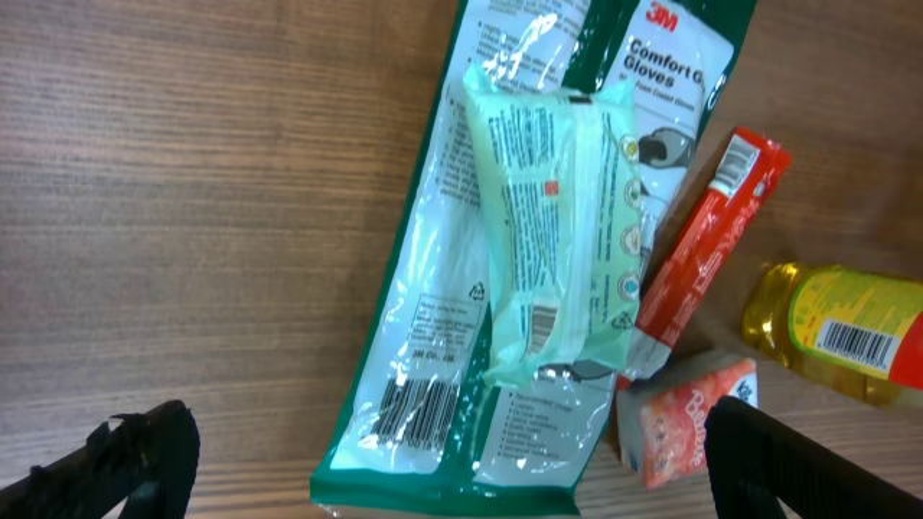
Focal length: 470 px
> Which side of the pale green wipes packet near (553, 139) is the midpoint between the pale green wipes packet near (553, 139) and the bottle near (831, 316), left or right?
Right.
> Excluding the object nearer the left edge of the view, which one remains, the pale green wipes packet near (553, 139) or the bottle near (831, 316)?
The bottle.
